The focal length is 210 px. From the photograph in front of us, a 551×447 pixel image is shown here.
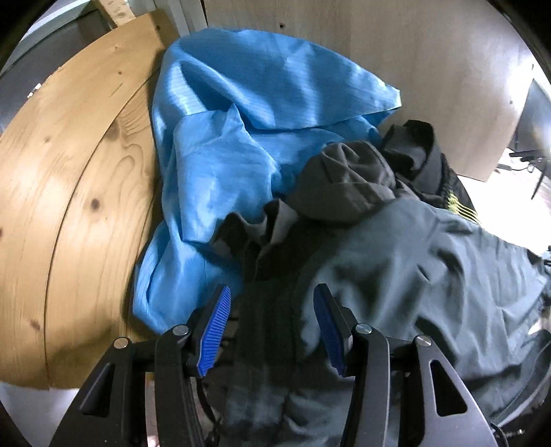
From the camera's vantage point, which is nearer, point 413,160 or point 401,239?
point 401,239

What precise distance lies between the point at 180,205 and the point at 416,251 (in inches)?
7.85

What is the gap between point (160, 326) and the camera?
0.151 meters

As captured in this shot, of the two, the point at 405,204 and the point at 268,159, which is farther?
the point at 268,159

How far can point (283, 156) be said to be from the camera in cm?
21.7

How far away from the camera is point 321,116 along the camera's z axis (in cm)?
22.6

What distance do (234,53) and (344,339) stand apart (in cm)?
26.8

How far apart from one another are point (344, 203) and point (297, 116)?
13.5 cm

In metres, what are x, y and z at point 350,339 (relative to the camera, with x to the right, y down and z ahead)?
(0.028, 0.040, 0.067)

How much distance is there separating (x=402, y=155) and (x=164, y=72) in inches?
10.85

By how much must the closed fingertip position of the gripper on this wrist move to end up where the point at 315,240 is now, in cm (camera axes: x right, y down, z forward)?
(3.4, -2.7, 3.8)

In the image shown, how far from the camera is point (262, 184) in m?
0.195

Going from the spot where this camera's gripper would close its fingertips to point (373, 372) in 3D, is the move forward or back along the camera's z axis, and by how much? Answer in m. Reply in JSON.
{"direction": "back", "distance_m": 0.083}

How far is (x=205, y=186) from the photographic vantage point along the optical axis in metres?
0.185

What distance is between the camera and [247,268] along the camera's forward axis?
0.183 metres

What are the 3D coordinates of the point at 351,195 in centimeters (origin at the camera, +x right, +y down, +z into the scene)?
(6.1, -2.7, 15.7)

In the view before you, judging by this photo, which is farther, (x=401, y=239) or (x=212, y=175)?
(x=212, y=175)

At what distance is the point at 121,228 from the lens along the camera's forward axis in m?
0.162

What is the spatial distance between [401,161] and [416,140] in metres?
0.042

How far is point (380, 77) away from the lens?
19.4 cm

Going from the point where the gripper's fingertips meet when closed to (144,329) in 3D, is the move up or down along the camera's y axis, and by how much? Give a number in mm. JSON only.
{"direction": "down", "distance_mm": 68}

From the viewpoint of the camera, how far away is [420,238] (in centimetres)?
13.7

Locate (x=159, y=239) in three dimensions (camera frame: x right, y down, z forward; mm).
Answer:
(-107, 8, 177)

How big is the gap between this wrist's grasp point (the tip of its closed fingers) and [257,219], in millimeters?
72

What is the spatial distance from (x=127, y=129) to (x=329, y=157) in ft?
0.668
